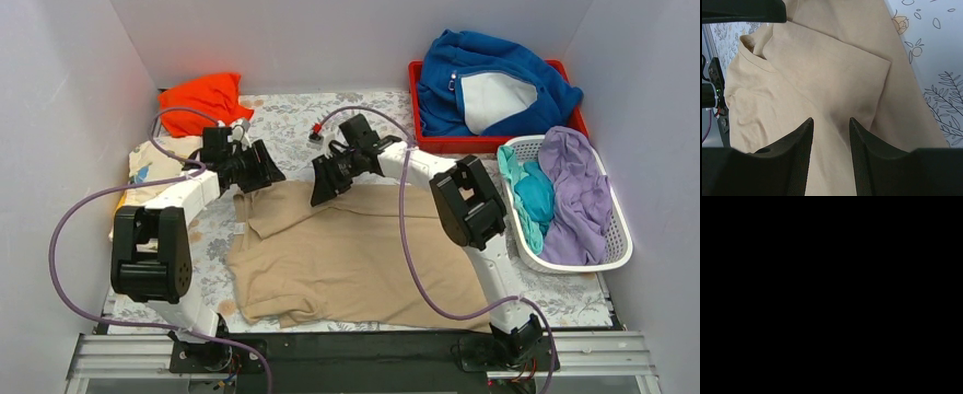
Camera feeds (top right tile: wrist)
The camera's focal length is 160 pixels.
[request] How far apart are the jaw tips and the tan t-shirt @ (824, 81)?
[reply] approx. 5.1 cm
